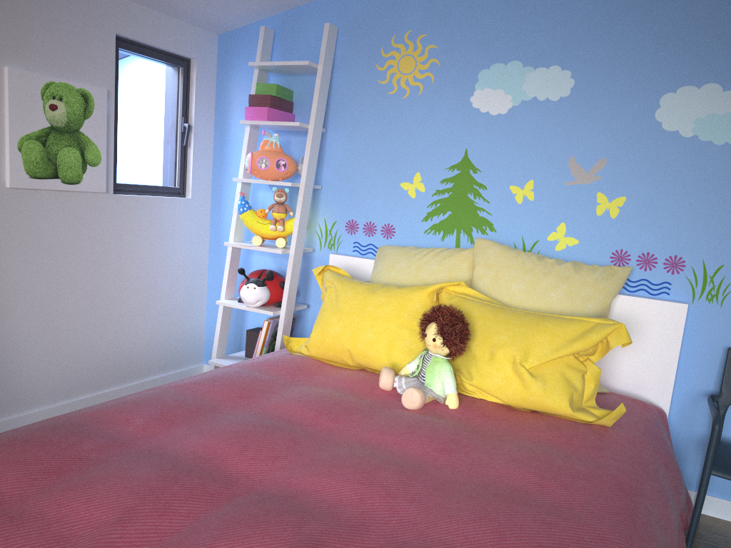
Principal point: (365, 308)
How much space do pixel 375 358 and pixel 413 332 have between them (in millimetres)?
163

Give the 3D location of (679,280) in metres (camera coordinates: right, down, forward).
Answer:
(1.20, -0.11, 2.40)

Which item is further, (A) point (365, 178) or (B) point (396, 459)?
(A) point (365, 178)

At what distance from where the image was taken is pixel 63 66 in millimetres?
2545

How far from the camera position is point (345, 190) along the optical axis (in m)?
3.03

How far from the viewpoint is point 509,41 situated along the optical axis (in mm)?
2594

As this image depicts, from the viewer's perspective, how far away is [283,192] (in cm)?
295

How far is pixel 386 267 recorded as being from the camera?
2663mm

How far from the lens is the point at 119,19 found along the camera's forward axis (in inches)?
108

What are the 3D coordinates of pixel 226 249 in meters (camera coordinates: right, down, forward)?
(-0.75, -0.32, 3.42)

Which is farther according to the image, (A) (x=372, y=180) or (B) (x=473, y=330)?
(A) (x=372, y=180)

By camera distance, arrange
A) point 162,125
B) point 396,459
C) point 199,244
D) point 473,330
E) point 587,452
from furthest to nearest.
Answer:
point 199,244
point 162,125
point 473,330
point 587,452
point 396,459

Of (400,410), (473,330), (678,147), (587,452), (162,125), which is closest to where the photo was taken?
(587,452)

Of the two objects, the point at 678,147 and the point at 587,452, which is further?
the point at 678,147

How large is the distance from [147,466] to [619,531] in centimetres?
105

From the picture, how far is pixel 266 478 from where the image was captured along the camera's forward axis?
1.43m

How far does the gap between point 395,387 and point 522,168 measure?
1155mm

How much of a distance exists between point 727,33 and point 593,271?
95 centimetres

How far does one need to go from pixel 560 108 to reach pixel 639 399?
3.89 ft

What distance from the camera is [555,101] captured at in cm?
254

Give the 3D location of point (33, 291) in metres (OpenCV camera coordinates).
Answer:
(-1.36, -0.07, 2.59)

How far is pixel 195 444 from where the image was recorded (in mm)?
1540

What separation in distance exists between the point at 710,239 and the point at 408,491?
1650 mm
